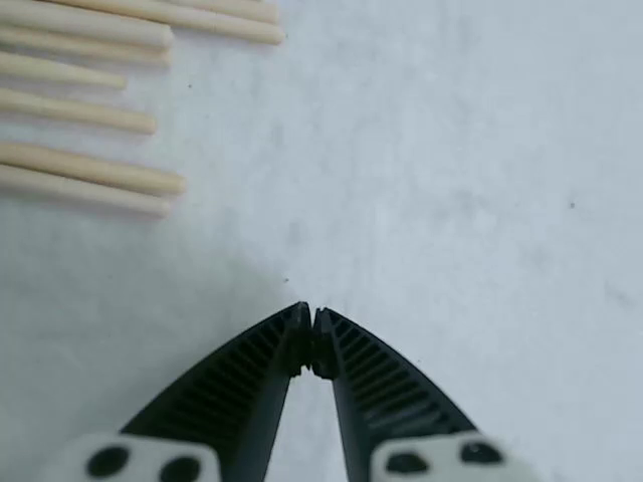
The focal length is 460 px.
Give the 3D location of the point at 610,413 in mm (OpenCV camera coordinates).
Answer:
(147, 90, 227)

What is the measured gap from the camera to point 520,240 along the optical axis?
0.209 metres

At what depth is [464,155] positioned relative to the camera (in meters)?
0.196

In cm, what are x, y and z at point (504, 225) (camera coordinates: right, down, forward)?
(8.5, -0.4, 20.6)

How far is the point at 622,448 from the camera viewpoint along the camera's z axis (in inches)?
9.06

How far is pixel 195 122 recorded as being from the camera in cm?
16.2

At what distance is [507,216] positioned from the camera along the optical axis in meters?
0.207

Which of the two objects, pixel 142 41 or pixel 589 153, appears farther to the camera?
pixel 589 153

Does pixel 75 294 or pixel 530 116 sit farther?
pixel 530 116

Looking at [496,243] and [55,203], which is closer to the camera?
[55,203]

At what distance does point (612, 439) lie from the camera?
22.8 cm

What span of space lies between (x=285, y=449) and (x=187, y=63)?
14.6cm

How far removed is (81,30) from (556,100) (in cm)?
19.5

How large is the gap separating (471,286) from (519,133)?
0.241 feet

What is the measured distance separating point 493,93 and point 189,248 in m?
0.145

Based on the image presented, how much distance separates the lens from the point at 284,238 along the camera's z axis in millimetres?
173

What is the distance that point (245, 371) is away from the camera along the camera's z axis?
0.338ft

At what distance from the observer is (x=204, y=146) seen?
164mm

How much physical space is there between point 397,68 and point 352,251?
0.248 ft

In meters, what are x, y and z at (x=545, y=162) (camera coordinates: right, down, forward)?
(0.106, -0.033, 0.213)

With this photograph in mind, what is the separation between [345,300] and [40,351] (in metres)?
0.106
